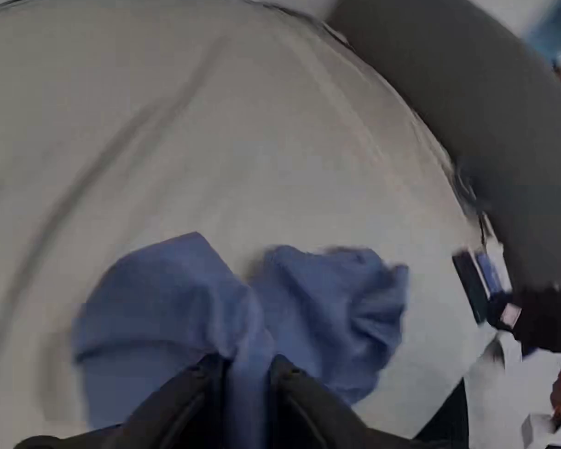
### How far from the camera would you say the spot at (286, 209) is, in cm? Digits only.
32.9

### Which object lies further away from the lens, the spot at (110, 32) or the spot at (59, 269)?
spot at (110, 32)

### Next, the distance between the spot at (59, 269) and the spot at (175, 88). Answer in cm. Digits only.
32.7

### Assess if the spot at (175, 88) is at a larger distance from the camera than the spot at (154, 171).
Yep

